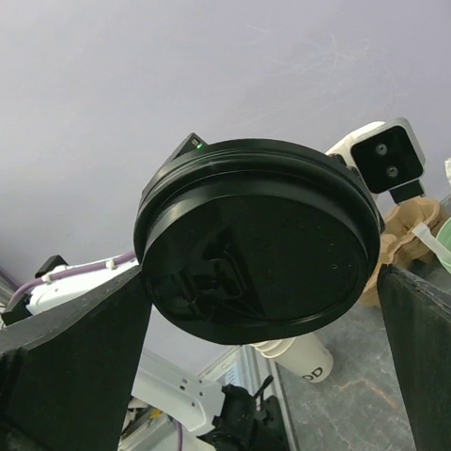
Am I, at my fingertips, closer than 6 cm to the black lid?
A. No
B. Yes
B
